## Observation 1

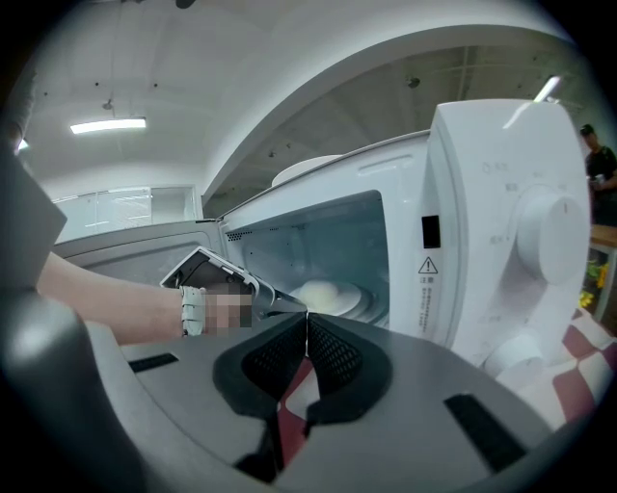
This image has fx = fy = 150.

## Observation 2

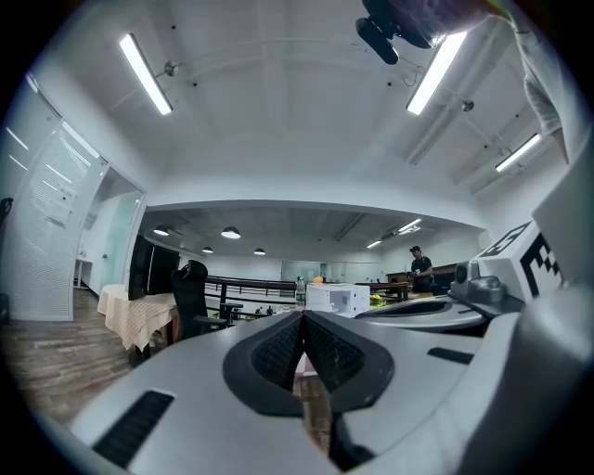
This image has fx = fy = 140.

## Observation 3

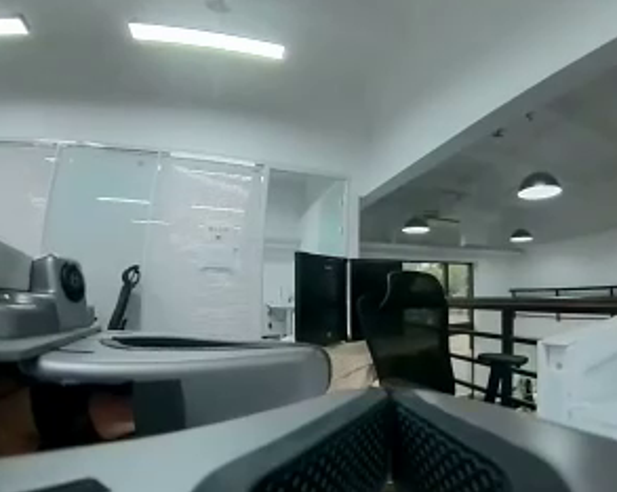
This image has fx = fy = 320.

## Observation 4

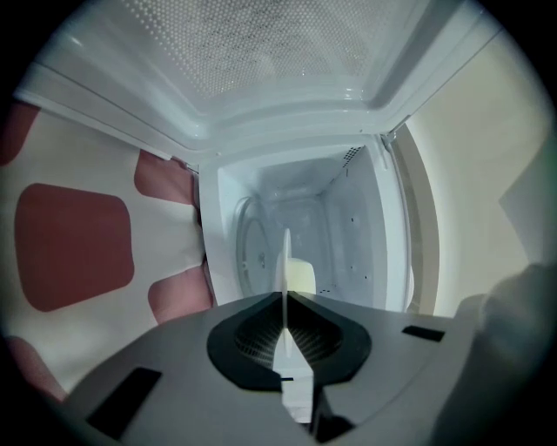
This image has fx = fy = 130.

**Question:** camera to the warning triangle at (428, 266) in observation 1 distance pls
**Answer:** 8.5 centimeters

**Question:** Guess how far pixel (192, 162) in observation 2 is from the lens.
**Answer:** 224.3 centimeters

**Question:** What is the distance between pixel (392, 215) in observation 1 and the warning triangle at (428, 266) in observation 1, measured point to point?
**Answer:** 4.5 centimeters

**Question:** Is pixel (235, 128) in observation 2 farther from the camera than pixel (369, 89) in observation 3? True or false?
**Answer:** False

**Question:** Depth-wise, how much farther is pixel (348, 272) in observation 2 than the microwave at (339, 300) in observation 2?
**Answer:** 420.8 centimeters

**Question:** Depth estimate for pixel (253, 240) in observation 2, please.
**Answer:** 558.6 centimeters

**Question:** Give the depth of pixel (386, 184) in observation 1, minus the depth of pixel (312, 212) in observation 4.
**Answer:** -28.7 centimeters

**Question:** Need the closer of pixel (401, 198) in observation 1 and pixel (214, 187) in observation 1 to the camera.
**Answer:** Pixel (401, 198) in observation 1

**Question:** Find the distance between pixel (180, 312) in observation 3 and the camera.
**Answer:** 304.9 centimeters

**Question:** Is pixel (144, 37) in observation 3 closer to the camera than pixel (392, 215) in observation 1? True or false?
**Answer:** False

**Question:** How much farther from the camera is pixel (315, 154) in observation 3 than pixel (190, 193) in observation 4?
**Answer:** 340.0 centimeters

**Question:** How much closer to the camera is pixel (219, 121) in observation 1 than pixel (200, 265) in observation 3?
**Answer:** 130.4 centimeters

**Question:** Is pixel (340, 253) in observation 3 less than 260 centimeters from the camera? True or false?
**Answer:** False

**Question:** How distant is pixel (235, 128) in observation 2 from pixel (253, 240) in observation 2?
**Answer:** 412.4 centimeters

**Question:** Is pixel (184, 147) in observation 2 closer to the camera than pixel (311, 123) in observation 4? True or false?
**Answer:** False

